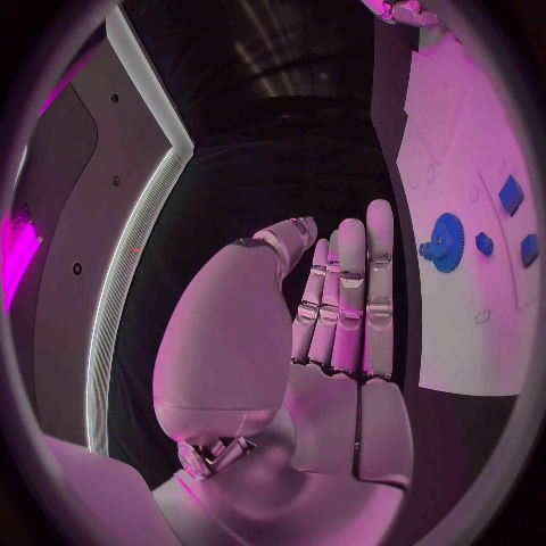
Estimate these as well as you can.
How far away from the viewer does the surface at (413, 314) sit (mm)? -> 220 millimetres
